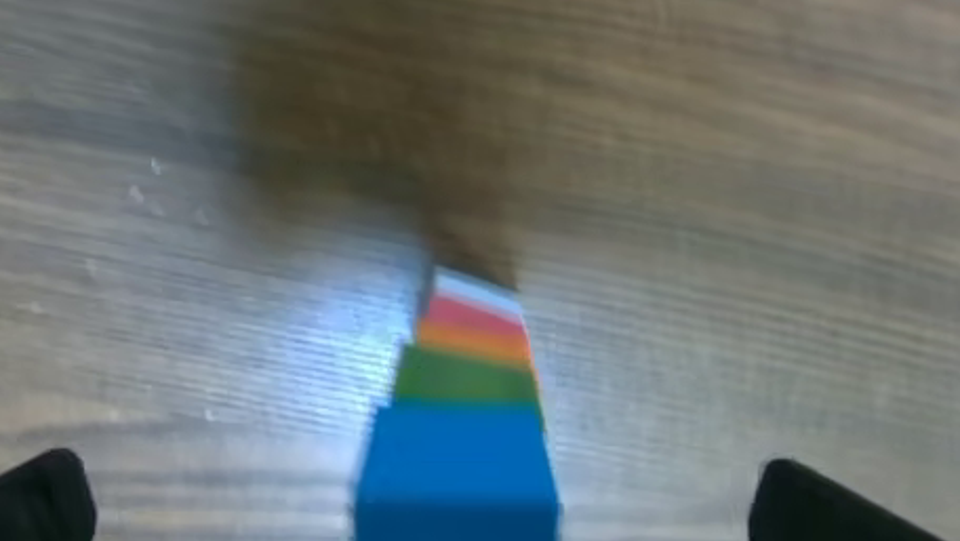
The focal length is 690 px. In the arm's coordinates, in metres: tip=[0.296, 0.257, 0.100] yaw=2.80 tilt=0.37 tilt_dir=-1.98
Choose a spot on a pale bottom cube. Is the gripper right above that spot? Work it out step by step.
Pale bottom cube: at (481, 291)
Spot straight below the gripper: (439, 306)
Error right in the image ≈ 0.011 m
Error up in the image ≈ 0.001 m
Image right, in the arm's axes = (cos(yaw), sin(yaw)) = (cos(2.80), sin(2.80)) = (-0.942, 0.335)
Image up, in the arm's axes = (-sin(yaw), cos(yaw)) = (-0.335, -0.942)
Move = error right * image right + error up * image up = 0.011 * (-0.942, 0.335) + 0.001 * (-0.335, -0.942) = (-0.011, 0.003) m
New position = tip + move = (0.296, 0.257) + (-0.011, 0.003) = (0.285, 0.260) m
Distance to move = sqrt((-0.011)^2 + 0.003^2) = 0.011 m
Lined up (within 0.02 m)? 0.011 < 0.02, so yes
